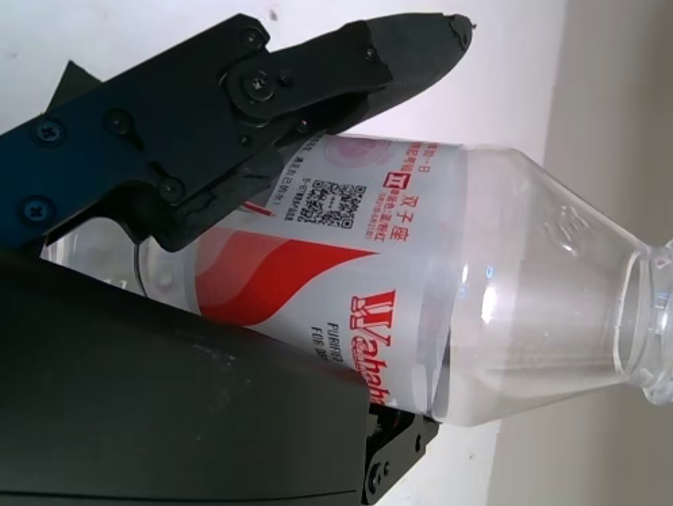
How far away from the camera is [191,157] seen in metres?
0.079

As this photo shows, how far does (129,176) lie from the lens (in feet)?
0.243

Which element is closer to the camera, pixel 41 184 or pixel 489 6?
pixel 41 184

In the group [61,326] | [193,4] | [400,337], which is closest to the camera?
[61,326]

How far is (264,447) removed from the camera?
0.245 feet

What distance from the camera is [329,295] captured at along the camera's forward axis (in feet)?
0.313

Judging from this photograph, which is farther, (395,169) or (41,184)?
(395,169)

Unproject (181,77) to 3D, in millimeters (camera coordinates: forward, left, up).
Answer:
(79, 23, 27)

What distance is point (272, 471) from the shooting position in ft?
0.250

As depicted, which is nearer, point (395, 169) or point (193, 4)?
point (395, 169)

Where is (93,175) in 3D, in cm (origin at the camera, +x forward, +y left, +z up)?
(7.2, 3.3, 1.1)

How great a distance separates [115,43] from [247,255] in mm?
112

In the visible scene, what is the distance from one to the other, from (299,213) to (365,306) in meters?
0.022

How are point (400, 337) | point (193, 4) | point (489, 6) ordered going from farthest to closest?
point (489, 6) → point (193, 4) → point (400, 337)

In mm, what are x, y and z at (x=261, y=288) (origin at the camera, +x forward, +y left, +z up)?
(101, 14, -7)

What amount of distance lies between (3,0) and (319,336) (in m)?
0.130

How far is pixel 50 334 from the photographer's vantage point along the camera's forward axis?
53 mm

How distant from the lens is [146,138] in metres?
0.076

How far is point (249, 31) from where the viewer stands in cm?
8.6

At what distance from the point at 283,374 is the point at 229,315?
0.031 meters

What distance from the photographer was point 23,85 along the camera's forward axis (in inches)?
5.84
